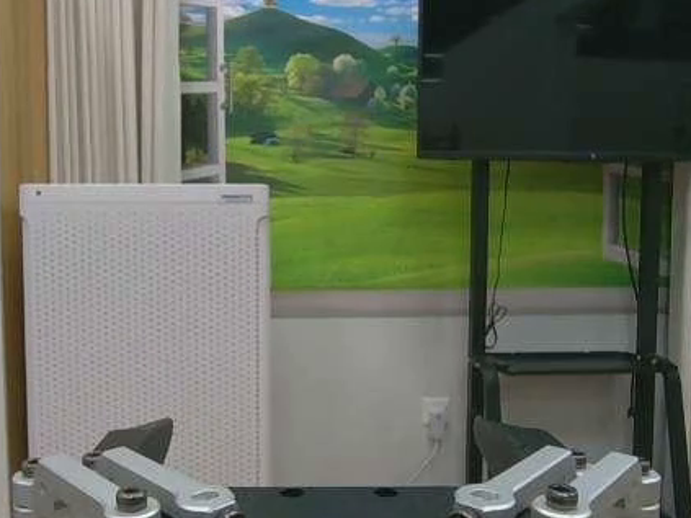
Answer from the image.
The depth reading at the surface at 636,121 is 181 cm.
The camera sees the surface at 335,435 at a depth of 202 cm.
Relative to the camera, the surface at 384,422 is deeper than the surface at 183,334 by 60 cm.
